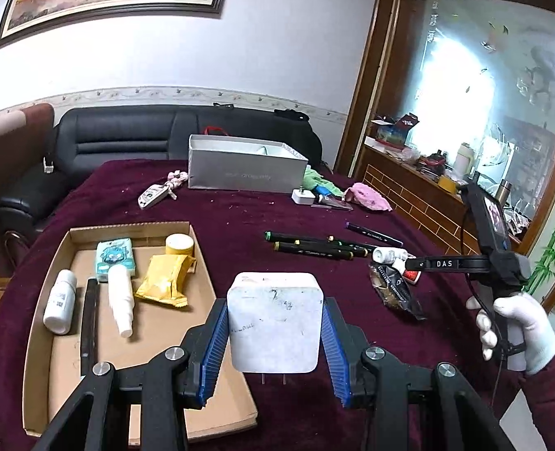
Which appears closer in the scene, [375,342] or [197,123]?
[375,342]

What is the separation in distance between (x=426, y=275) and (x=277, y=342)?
469 millimetres

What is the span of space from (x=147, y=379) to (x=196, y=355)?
0.063 feet

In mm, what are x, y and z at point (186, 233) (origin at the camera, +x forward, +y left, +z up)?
(368, 139, -11)

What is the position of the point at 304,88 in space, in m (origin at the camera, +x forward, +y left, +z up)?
(1.715, -0.207, 1.049)

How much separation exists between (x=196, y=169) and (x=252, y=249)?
0.252 meters

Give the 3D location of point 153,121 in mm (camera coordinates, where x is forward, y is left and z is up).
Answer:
(1281, 726, 630)

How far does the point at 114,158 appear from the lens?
1.203 m

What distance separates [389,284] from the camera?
14.63 inches

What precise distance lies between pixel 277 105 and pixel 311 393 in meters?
1.851

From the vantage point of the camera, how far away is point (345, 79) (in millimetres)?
1764

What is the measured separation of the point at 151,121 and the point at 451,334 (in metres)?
1.622

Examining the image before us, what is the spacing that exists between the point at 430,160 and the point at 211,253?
1260 millimetres

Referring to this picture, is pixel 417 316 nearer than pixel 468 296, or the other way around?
pixel 417 316

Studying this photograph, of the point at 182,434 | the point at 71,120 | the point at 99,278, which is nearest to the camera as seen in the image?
the point at 182,434

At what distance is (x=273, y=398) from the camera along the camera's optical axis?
20.0 cm

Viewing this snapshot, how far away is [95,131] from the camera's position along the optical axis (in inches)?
44.98

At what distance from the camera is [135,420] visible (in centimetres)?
14.3

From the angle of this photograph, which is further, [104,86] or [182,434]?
[104,86]

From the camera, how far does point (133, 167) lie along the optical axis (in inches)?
24.18

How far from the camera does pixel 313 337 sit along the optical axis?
10.7cm

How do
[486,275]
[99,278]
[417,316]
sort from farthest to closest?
[417,316] → [99,278] → [486,275]

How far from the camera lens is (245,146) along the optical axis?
2.372 ft
